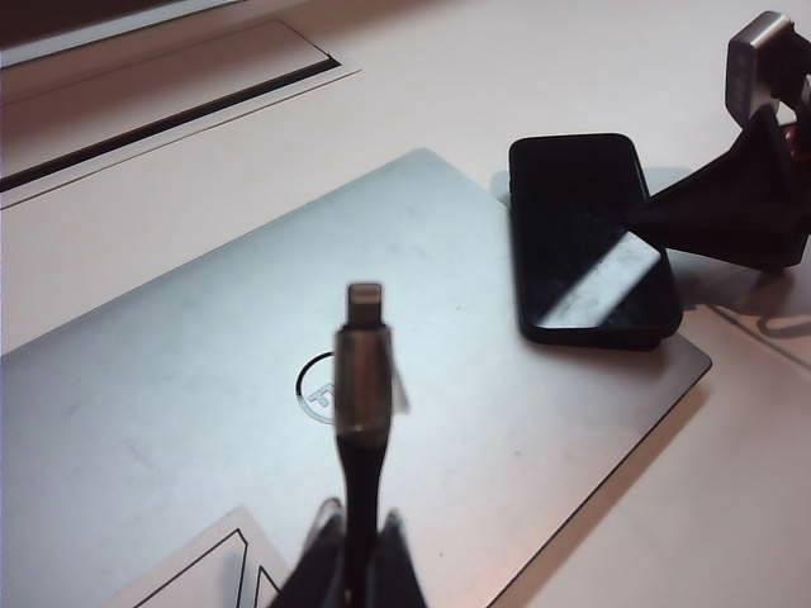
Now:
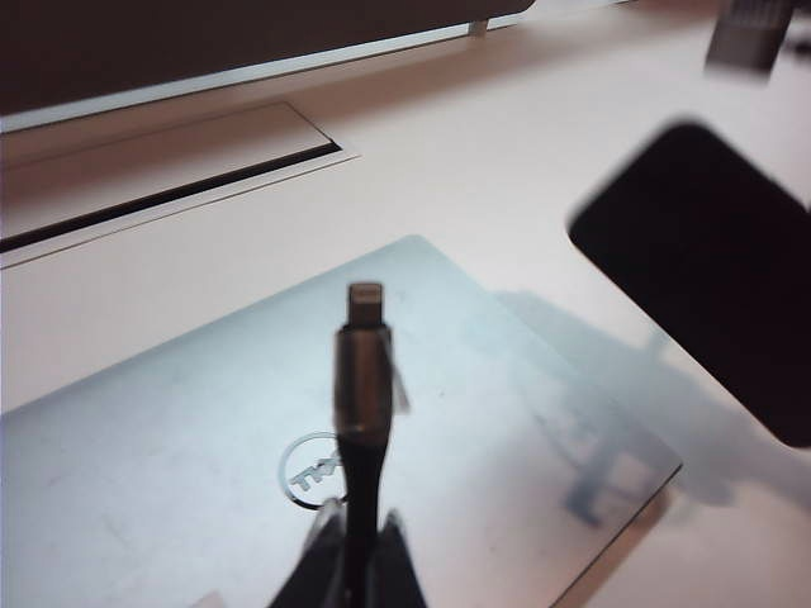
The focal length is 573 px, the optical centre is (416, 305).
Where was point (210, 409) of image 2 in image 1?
[223, 333]
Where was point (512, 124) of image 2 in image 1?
[522, 26]
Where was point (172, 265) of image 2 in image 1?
[175, 195]
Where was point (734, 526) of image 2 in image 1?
[767, 422]
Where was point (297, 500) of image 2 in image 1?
[316, 417]
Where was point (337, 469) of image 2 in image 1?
hidden
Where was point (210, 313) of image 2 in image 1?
[217, 241]
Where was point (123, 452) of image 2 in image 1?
[139, 379]
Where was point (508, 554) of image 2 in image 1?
[533, 457]
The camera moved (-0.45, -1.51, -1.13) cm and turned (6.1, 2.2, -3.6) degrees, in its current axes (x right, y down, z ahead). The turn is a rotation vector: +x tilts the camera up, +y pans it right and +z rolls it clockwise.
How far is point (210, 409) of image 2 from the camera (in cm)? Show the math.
Match in image 1: (223, 333)
Lens distortion: small
With the camera's turn undone = (223, 333) rotated by (-6.1, -2.2, 3.6) degrees = (193, 382)
Shift in y = 382 - 409 = -27 px
Pixels from centre = 382 - 305 = 77 px
Depth = (focal length * move down - pixels from centre * move ahead) / shift = (573 * (-1.51) - 77 * (-1.13)) / (-27) = (-865.23 - (-87.01)) / (-27) = -778.22 / (-27) = 28.8 cm
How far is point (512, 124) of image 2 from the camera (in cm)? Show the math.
Match in image 1: (522, 26)
Lens distortion: small
With the camera's turn undone = (522, 26) rotated by (-6.1, -2.2, 3.6) degrees = (510, 106)
Shift in y = 106 - 124 = -18 px
Pixels from centre = 106 - 305 = -199 px
Depth = (focal length * move down - pixels from centre * move ahead) / shift = (573 * (-1.51) - (-199) * (-1.13)) / (-18) = (-865.23 - 224.87) / (-18) = -1090.1 / (-18) = 60.6 cm
